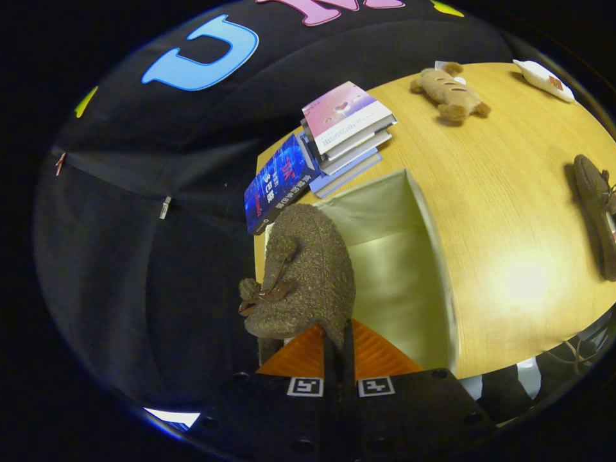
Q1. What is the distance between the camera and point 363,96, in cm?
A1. That's 35.2 cm.

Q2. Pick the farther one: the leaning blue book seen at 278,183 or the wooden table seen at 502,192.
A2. That would be the leaning blue book.

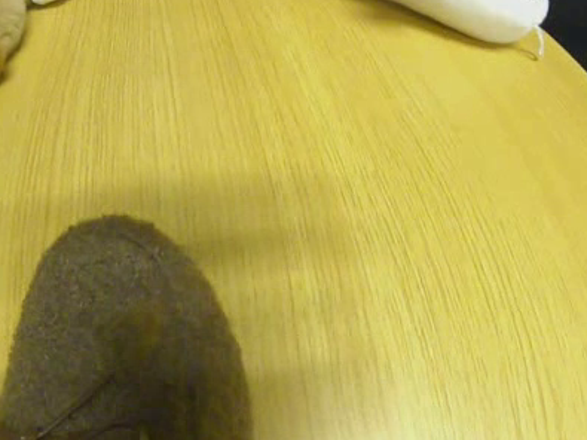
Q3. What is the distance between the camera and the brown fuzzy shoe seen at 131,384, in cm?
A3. That's 13.4 cm.

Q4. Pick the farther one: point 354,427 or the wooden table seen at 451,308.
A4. That would be the wooden table seen at 451,308.

